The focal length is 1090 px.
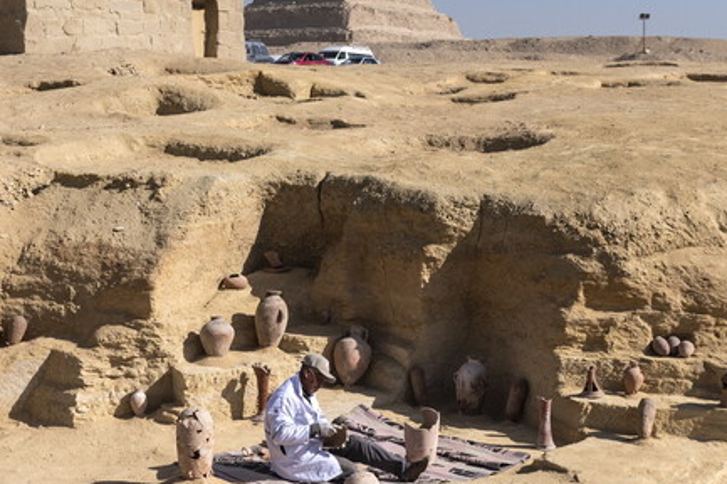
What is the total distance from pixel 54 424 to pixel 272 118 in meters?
5.96

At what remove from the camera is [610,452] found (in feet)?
26.2

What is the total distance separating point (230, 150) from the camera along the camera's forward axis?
11653mm

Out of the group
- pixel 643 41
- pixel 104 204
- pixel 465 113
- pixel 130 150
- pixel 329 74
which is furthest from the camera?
pixel 643 41

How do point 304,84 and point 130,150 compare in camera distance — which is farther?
point 304,84

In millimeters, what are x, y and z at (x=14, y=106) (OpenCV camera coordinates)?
(-4501, -1742, 14009)

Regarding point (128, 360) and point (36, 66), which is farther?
point (36, 66)

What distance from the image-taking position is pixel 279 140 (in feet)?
39.2

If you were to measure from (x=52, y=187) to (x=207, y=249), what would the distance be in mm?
1755

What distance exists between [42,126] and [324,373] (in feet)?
22.7

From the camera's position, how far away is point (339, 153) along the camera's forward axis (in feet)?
38.2

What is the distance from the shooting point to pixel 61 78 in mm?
16190

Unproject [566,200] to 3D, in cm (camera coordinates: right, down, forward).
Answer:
(179, -36, 963)

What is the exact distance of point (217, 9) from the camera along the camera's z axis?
22732 millimetres

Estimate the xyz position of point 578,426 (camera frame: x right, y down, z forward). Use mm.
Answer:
(1721, 1473, 8705)

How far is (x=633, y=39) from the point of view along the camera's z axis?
4601cm

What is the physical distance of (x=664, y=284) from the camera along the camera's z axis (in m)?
9.26

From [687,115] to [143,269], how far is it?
7.24 m

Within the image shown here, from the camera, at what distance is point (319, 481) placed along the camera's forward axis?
24.5 feet

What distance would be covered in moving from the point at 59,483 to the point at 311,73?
1070cm

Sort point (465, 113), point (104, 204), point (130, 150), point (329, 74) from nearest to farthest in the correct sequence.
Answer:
point (104, 204), point (130, 150), point (465, 113), point (329, 74)

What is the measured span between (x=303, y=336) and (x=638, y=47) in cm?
3801

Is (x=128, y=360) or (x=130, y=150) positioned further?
(x=130, y=150)
